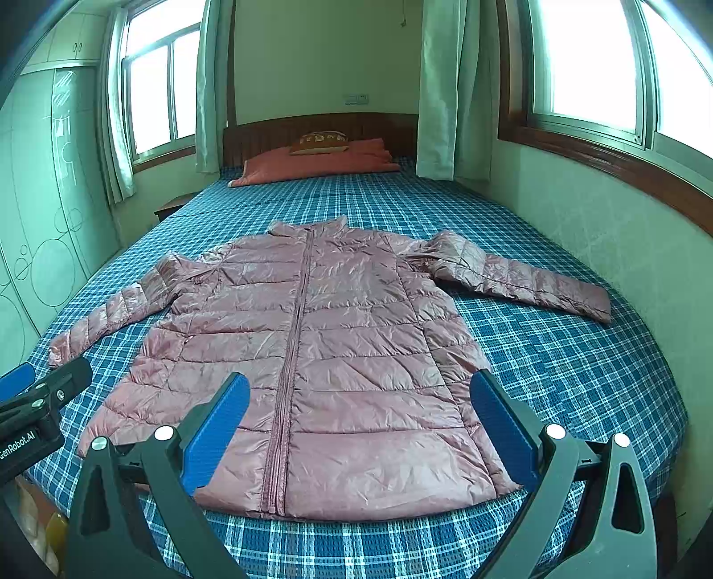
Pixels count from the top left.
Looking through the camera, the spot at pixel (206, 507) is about 0.162 metres away.
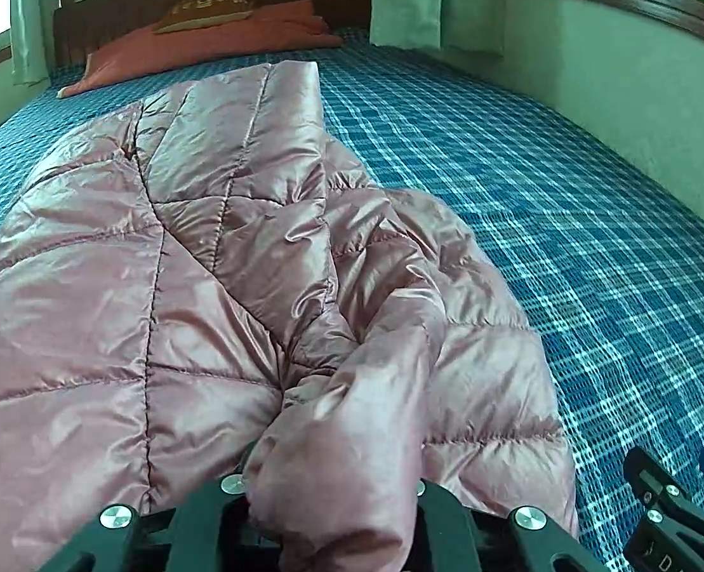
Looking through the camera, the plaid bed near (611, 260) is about 0.312 metres away.
